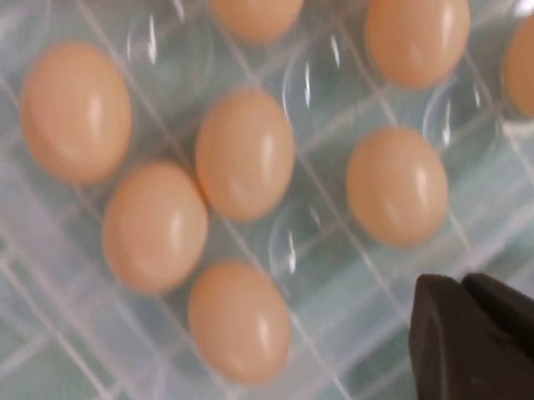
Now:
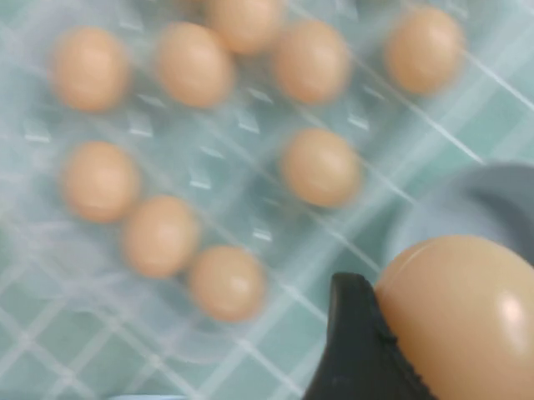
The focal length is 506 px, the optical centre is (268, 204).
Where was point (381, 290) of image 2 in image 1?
moved
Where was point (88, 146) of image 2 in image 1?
[84, 61]
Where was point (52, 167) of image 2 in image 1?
[6, 71]
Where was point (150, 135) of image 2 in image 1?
[169, 70]
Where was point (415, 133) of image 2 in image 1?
[504, 173]
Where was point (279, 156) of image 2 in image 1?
[337, 153]
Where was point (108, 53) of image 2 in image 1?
out of view
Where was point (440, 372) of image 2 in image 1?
out of view
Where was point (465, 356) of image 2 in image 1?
out of view
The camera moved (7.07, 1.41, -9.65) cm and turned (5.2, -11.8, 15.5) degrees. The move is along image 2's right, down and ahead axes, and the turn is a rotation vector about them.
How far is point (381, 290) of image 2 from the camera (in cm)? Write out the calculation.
Match in image 1: it moved, so can't triangulate
Depth by eye ≈ 10.9 cm
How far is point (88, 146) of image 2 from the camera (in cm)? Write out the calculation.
Match in image 1: (84, 61)
Lens distortion: small
Corrected for the turn = (84, 61) rotated by (-5.2, 11.8, -15.5) degrees = (173, 152)
Shift in x = 173 - 88 = 85 px
Pixels from centre = 173 - 268 = -95 px
Depth = (focal length * move right - pixels from centre * move ahead) / shift = (506 * 7.07 - (-95) * (-9.65)) / 85 = (3577.42 - 916.75) / 85 = 2660.67 / 85 = 31.3 cm
